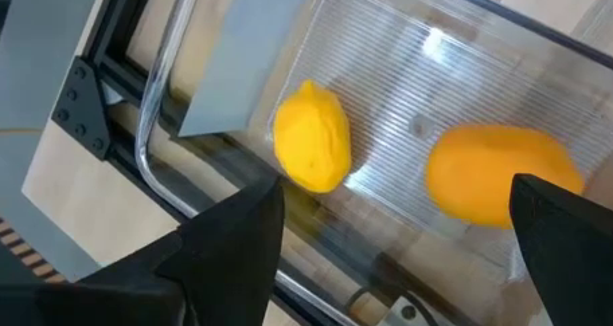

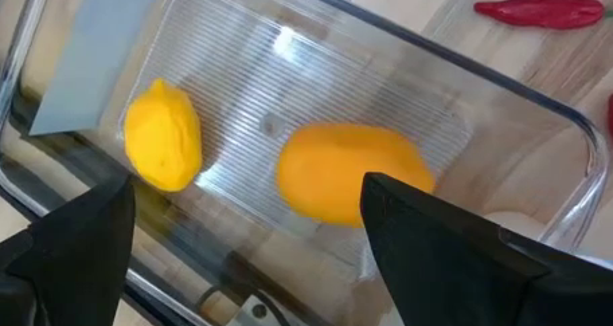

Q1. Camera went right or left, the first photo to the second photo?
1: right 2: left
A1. 1

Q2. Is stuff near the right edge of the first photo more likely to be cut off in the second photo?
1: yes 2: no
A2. 2

